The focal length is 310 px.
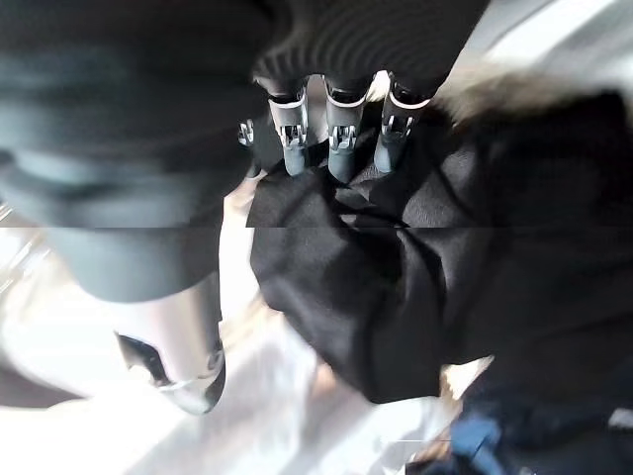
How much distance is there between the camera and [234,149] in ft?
0.207

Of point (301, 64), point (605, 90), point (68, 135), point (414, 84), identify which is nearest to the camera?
point (68, 135)

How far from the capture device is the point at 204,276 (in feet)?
0.260

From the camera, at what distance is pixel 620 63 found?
126mm

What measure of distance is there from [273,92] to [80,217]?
0.282 ft

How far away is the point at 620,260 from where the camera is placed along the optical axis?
0.407ft

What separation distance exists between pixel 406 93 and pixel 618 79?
99 millimetres

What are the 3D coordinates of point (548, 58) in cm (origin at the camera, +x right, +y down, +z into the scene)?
(10.5, -8.3, 13.2)

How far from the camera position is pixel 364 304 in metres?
0.130

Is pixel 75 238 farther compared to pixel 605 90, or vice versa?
pixel 605 90

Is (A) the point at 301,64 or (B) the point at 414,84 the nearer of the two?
(A) the point at 301,64

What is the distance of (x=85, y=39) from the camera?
0.039 meters

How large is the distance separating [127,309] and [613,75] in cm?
20.1

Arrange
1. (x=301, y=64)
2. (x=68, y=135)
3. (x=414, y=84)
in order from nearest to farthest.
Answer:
(x=68, y=135) < (x=301, y=64) < (x=414, y=84)

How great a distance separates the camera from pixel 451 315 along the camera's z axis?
0.136m

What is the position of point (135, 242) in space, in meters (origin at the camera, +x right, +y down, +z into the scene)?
(-0.035, -0.002, 0.066)

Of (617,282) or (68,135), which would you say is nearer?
(68,135)

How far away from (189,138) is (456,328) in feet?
0.436

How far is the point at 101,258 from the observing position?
66 millimetres

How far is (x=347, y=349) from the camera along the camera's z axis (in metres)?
0.131

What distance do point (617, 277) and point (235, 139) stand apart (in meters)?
0.157

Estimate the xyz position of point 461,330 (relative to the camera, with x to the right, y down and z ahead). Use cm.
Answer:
(7.1, 3.4, 13.9)
